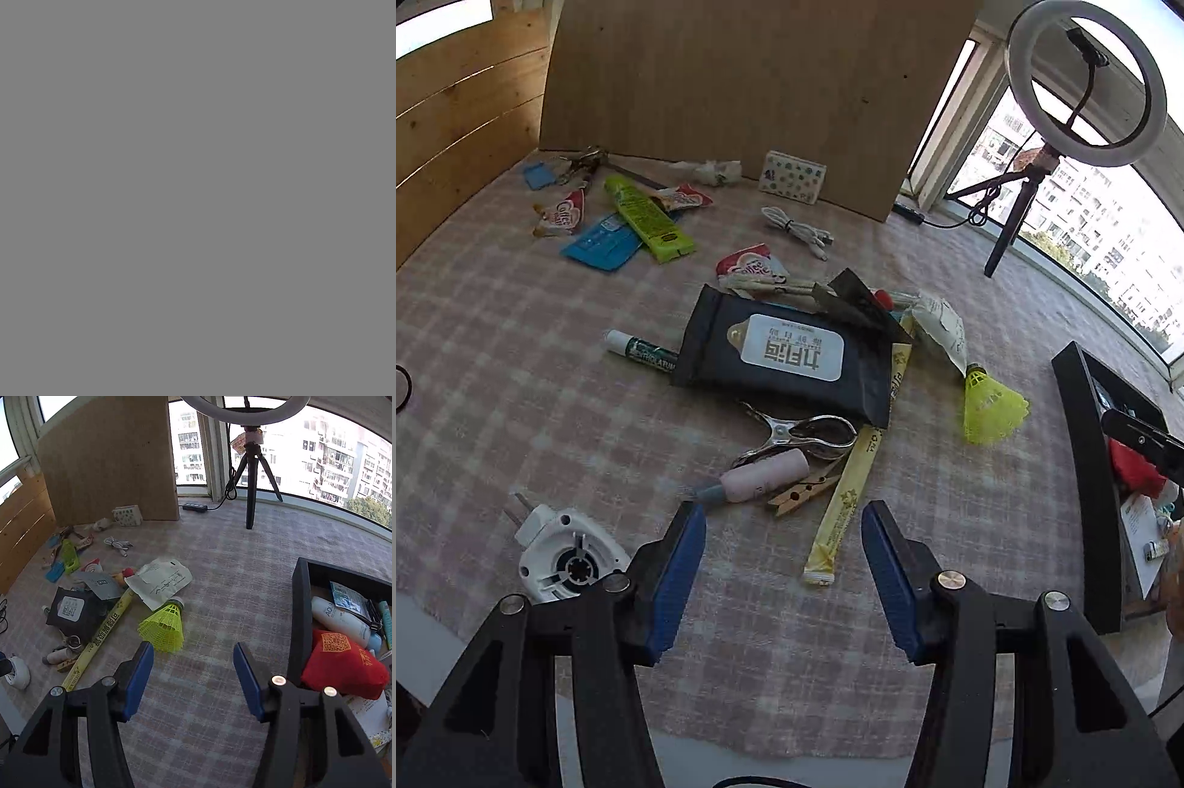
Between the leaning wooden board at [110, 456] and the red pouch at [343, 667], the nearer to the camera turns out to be the red pouch.
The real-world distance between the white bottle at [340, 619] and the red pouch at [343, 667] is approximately 0.095 m.
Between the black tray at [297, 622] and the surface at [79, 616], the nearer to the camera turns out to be the black tray at [297, 622].
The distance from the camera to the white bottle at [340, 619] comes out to 0.198 m.
